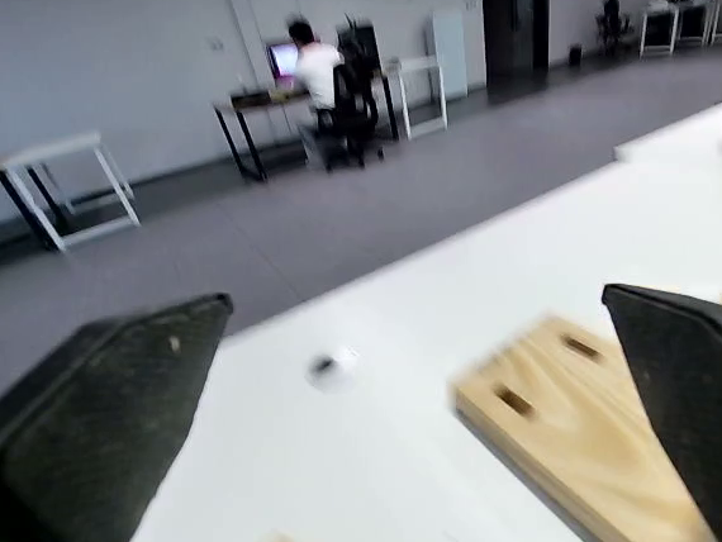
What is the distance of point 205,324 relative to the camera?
86 millimetres

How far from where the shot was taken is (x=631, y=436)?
0.244 metres

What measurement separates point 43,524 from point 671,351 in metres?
0.102

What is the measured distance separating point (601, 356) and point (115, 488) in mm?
350

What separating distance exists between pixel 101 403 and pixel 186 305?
0.093 feet

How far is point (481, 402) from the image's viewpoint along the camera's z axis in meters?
0.298

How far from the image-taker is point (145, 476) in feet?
0.212

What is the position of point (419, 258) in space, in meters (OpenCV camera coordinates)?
(0.090, -0.018, 0.574)

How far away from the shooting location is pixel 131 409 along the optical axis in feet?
0.203

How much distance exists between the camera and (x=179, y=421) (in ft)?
0.245

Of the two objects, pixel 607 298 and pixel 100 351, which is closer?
pixel 100 351

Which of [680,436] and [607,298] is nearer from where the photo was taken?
[680,436]

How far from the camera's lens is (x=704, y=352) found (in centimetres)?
6.0

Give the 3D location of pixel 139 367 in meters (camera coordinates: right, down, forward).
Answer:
(-0.036, 0.016, 0.065)

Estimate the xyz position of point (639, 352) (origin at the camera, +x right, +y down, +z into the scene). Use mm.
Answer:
(60, 18, 78)

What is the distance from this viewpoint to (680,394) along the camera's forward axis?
65 millimetres

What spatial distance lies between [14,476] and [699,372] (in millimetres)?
100

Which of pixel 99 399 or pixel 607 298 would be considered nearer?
pixel 99 399

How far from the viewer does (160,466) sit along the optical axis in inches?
2.73

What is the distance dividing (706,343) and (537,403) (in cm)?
25.5

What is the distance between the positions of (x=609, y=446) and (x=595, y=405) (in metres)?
0.035
